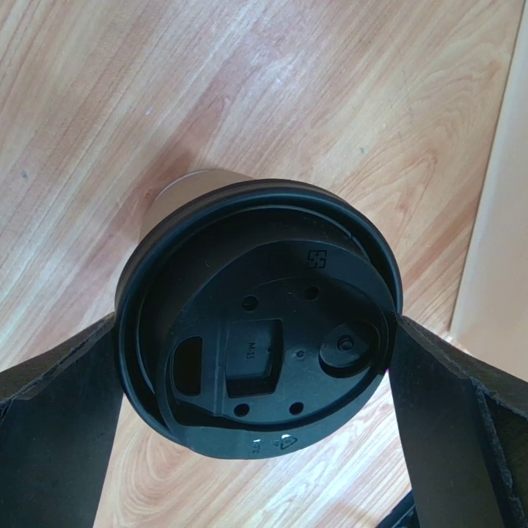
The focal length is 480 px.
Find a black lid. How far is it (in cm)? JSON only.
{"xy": [259, 292], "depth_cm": 11.8}
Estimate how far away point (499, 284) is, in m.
0.264
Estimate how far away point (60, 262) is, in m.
0.211
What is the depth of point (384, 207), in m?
0.242
